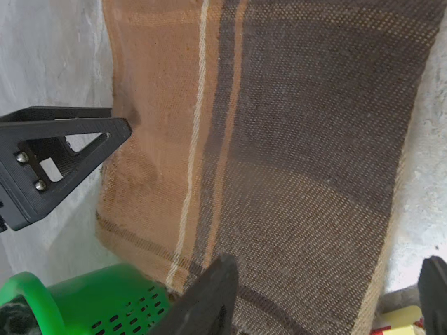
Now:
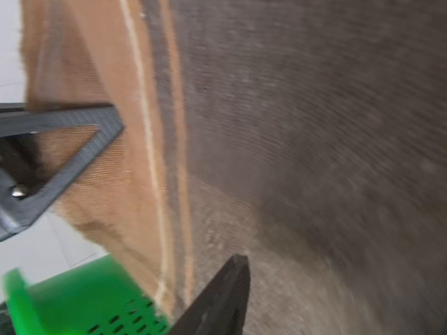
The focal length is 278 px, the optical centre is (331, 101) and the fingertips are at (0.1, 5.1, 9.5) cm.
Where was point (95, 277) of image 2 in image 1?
[97, 283]
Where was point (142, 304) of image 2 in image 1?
[138, 307]
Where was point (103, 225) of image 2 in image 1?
[117, 226]
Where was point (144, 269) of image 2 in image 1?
[156, 257]
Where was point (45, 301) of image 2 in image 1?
[58, 296]
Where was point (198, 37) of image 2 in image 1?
[258, 71]
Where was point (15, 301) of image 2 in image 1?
[33, 294]
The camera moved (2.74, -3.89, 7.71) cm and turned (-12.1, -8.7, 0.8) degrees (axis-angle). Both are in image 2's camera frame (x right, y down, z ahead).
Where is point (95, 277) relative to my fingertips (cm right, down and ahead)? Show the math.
Same point in image 1: (97, 283)
Lens distortion: small
Corrected for the turn = (97, 283) rotated by (12.1, 8.7, -0.8) degrees = (181, 198)
Parallax in x = 181 - 95 = 86 px
Pixels from centre = 181 - 331 = -150 px
Depth = (focal length · move right - pixels from centre · move ahead) / parallax = (278 · 2.74 - (-150) · 7.71) / 86 = (761.72 - (-1156.5)) / 86 = 1918.22 / 86 = 22.3 cm
Right of the camera ≈ -19.0 cm
Down from the camera ≈ 13.2 cm
Offset = (right, down, depth) - fingertips = (-19.0, 13.2, 22.3) - (0.1, 5.1, 9.5) = (-19.1, 8.1, 12.8) cm
Between the fingers? no
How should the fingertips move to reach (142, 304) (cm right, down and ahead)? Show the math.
Same point in image 1: (138, 307)
Lens distortion: small
Corrected for the turn = (138, 307) rotated by (12.1, 8.7, -0.8) degrees = (214, 217)
Parallax in y = 217 - 304 = -87 px
Pixels from centre = 217 - 101 = 116 px
Depth = (focal length · move down - pixels from centre · move ahead) / parallax = (278 · (-3.89) - 116 · 7.71) / (-87) = (-1081.42 - 894.36) / (-87) = -1975.78 / (-87) = 22.7 cm
Right of the camera ≈ -15.6 cm
Down from the camera ≈ 15.5 cm
Offset = (right, down, depth) - fingertips = (-15.6, 15.5, 22.7) - (0.1, 5.1, 9.5) = (-15.7, 10.4, 13.2) cm
Between the fingers? no
